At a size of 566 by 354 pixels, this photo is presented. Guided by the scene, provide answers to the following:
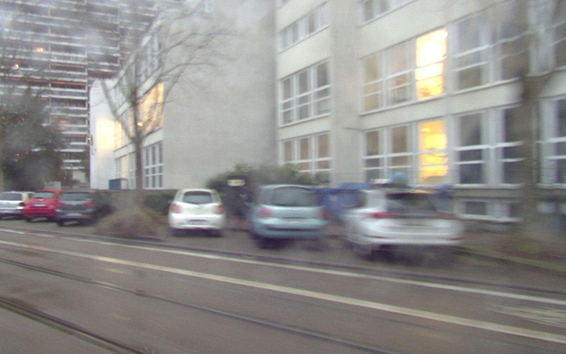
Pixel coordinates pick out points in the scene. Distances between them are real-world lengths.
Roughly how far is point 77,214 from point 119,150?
76.2 ft

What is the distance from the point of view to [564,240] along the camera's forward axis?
31.0 ft

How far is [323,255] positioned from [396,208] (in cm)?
212

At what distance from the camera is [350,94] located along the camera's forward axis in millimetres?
23516

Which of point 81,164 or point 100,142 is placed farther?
point 81,164

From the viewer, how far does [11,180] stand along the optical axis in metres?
30.4

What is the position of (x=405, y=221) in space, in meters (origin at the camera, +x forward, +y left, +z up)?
(8.57, -2.25, -0.81)

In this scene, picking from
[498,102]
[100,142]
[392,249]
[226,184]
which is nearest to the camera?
[392,249]

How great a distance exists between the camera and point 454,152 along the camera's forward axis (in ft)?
62.3

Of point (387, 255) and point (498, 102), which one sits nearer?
point (387, 255)

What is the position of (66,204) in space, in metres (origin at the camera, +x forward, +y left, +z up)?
(16.56, 8.63, -1.08)

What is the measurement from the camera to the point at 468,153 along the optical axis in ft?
60.7

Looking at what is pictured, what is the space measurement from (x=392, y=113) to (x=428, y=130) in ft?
5.72

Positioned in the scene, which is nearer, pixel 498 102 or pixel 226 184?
pixel 498 102

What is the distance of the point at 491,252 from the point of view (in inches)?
377

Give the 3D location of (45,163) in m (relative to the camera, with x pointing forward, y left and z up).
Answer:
(30.60, 17.59, 0.99)

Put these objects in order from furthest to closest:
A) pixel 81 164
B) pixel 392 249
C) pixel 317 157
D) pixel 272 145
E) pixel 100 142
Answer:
pixel 81 164, pixel 100 142, pixel 272 145, pixel 317 157, pixel 392 249

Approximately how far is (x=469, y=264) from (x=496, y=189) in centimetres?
968

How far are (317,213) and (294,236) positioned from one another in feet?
2.54

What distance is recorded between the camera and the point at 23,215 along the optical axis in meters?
18.9

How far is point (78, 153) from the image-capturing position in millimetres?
66544

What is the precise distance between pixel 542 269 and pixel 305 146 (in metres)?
22.9

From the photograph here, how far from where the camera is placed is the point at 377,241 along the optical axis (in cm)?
865
